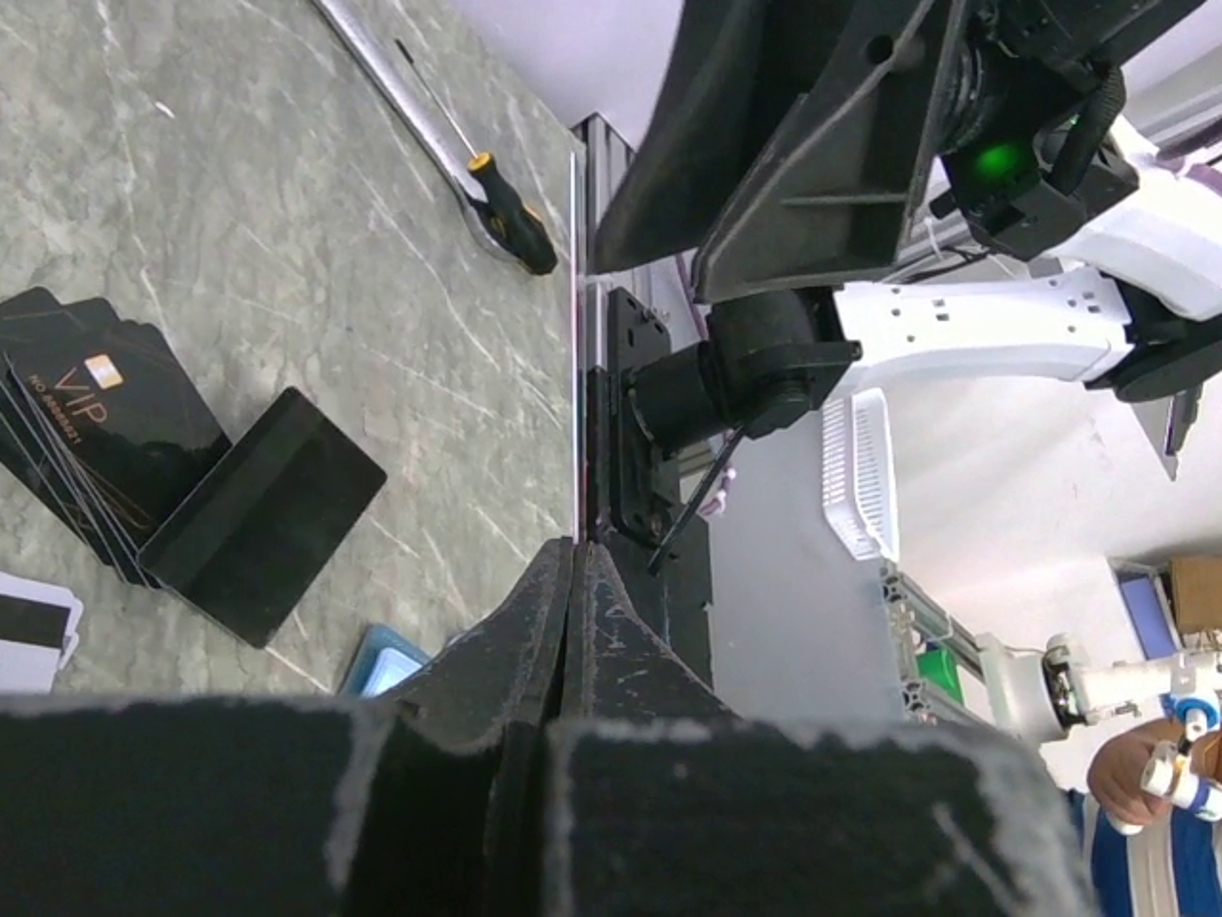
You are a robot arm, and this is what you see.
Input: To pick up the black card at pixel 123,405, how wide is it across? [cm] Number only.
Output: 5.1
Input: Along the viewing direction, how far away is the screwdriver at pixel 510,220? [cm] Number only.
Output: 50.2
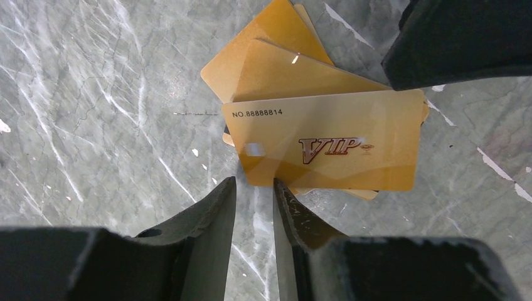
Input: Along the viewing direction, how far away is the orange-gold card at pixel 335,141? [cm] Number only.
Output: 13.1
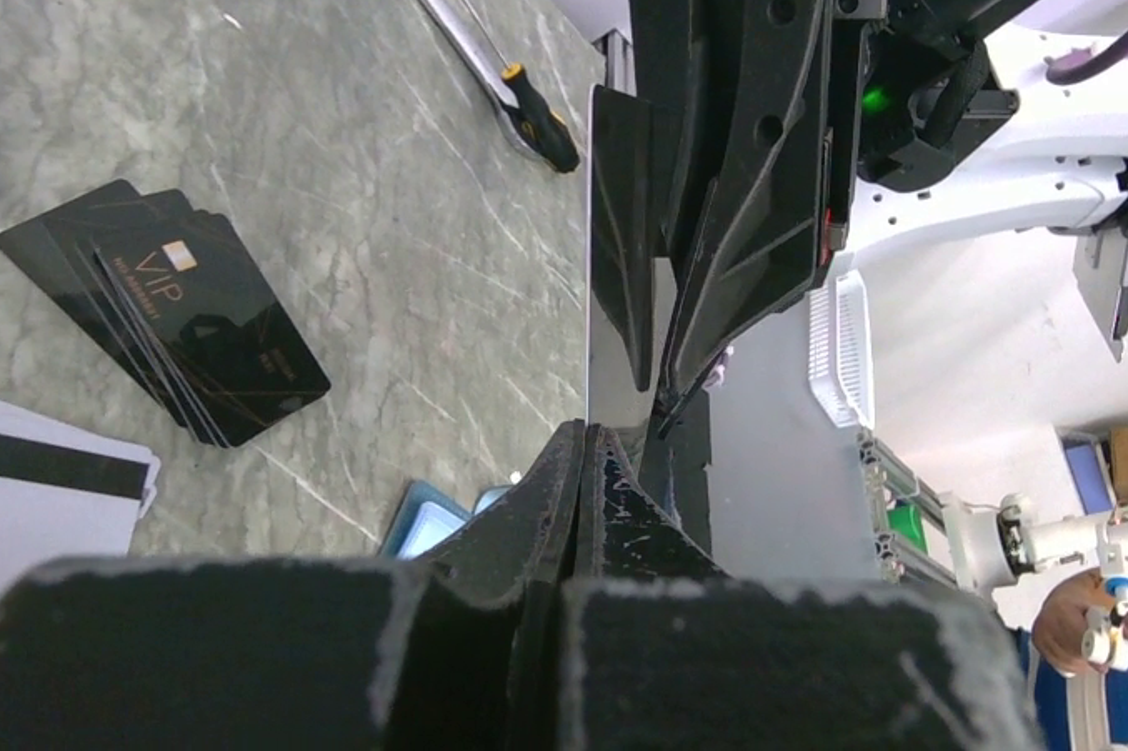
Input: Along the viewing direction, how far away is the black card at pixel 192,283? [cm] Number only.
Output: 27.7
